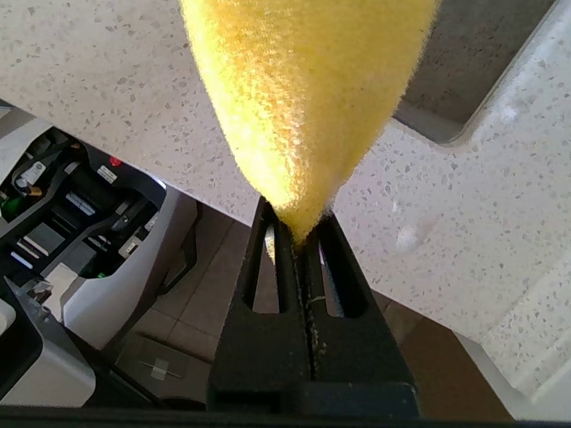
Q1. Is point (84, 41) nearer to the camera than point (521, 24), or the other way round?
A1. point (84, 41)

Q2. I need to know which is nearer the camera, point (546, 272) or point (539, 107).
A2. point (539, 107)

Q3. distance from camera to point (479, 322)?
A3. 284 mm

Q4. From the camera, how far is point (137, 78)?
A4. 218 mm

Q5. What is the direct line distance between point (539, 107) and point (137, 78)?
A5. 235 mm

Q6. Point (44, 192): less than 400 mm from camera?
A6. no

